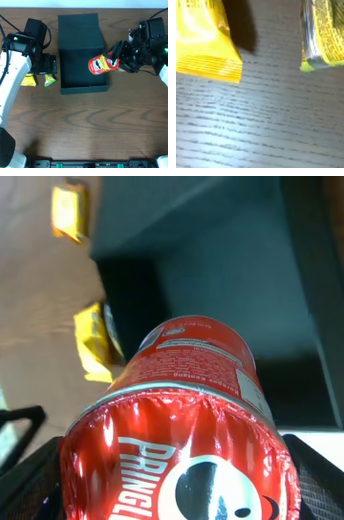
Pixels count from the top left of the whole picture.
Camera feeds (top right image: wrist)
| lens-to-spot at pixel <197, 161> distance | 29 cm |
| the spot at pixel <193, 153> camera range | 28 cm |
| distance camera to the spot at pixel <223, 73> | 23 cm |
| distance from camera to the spot at pixel <254, 10> | 25 cm |
| Euclidean the spot at pixel <334, 138>–the spot at pixel <254, 10> | 11 cm |
| 3D distance between the spot at pixel <325, 91> and the spot at pixel <197, 161> | 11 cm |
